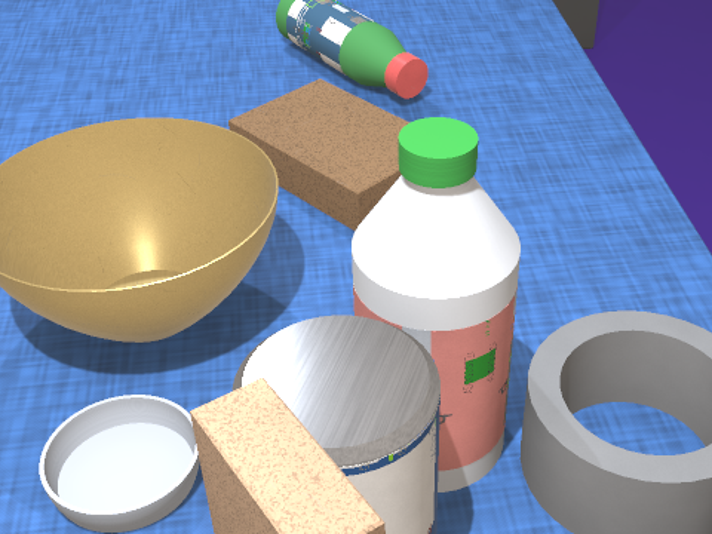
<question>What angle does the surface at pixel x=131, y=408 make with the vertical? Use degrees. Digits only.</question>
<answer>9</answer>
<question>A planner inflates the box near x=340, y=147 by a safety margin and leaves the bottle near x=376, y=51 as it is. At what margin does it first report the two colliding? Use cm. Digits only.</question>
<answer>3.8</answer>
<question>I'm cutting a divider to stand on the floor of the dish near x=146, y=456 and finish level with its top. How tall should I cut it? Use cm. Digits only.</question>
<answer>1.5</answer>
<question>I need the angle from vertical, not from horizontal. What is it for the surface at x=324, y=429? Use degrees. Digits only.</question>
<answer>90</answer>
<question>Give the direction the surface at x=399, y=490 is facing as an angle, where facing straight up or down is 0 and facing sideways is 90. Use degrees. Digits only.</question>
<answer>90</answer>
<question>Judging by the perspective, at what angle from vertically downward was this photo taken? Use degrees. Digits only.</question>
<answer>52</answer>
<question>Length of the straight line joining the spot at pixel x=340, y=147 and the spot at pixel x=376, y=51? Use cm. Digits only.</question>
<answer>12.3</answer>
